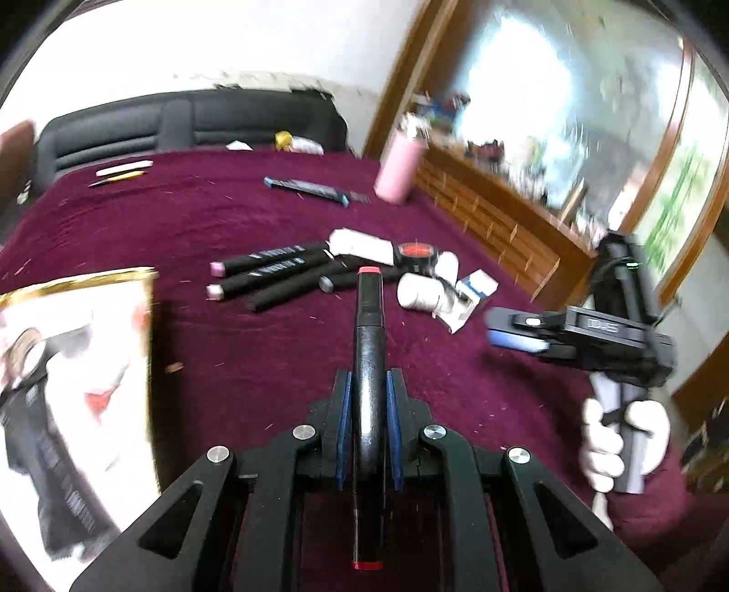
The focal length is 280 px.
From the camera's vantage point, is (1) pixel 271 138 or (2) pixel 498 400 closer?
(2) pixel 498 400

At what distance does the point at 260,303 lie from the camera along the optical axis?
0.238 metres

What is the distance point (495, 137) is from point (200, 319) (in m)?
1.243

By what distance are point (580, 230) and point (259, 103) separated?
147.9 cm

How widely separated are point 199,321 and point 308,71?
161.4 centimetres

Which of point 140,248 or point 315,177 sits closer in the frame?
point 140,248

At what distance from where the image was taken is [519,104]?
796 millimetres

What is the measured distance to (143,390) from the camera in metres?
0.121

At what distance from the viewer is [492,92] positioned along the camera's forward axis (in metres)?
0.873

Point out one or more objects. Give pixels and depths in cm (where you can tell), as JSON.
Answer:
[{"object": "red-capped marker", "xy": [367, 364], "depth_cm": 10.7}, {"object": "printed box", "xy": [78, 364]}]

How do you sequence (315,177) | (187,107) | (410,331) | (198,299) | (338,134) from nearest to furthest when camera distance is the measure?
(198,299) → (410,331) → (315,177) → (187,107) → (338,134)

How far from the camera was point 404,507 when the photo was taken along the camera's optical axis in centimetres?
15.4

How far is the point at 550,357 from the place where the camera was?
231mm

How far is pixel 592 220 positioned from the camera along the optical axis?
67.3 centimetres

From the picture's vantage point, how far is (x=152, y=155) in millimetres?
414

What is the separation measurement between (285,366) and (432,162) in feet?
3.797

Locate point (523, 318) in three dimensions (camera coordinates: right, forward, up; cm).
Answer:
(11.7, 18.3, -0.9)

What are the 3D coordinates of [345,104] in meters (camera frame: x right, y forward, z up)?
(-0.123, 1.375, 1.233)
